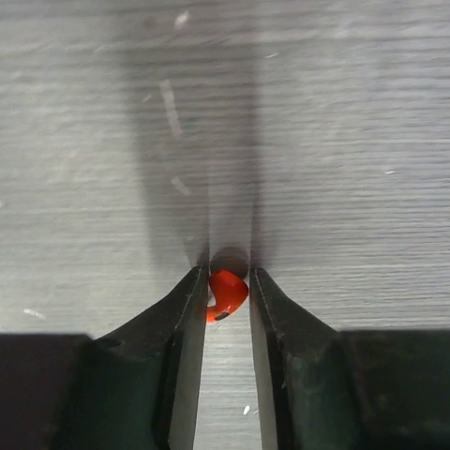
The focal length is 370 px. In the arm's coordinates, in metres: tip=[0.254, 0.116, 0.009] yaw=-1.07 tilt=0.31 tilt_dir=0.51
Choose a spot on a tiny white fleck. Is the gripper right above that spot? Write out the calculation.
Tiny white fleck: pixel (180, 21)
Going straight down, the gripper lands at: (227, 273)
Offset right in the image ≈ -0.013 m
Offset up in the image ≈ 0.089 m
Image right, in the arm's axes = (cos(yaw), sin(yaw)) = (cos(-1.07), sin(-1.07)) = (0.480, -0.877)
Image up, in the arm's axes = (-sin(yaw), cos(yaw)) = (0.877, 0.480)
Move = offset right × image right + offset up × image up = -0.013 × (0.480, -0.877) + 0.089 × (0.877, 0.480) = (0.072, 0.054) m
New position = tip + move = (0.254, 0.116) + (0.072, 0.054) = (0.326, 0.170) m
Distance to move = √(0.072² + 0.054²) = 0.090 m
Lined up (within 0.02 m)? 0.090 ≥ 0.02, so no
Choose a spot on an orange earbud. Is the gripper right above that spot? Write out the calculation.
Orange earbud: pixel (231, 291)
Going straight down, the gripper lands at: (227, 273)
Offset right in the image ≈ 0.000 m
Offset up in the image ≈ -0.004 m
Image right, in the arm's axes = (cos(yaw), sin(yaw)) = (cos(-1.07), sin(-1.07)) = (0.480, -0.877)
Image up, in the arm's axes = (-sin(yaw), cos(yaw)) = (0.877, 0.480)
Move = offset right × image right + offset up × image up = 0.000 × (0.480, -0.877) + (-0.004) × (0.877, 0.480) = (-0.004, -0.002) m
New position = tip + move = (0.254, 0.116) + (-0.004, -0.002) = (0.250, 0.114) m
Distance to move = √((-0.004)² + (-0.002)²) = 0.004 m
Lined up (within 0.02 m)? 0.004 < 0.02, so yes
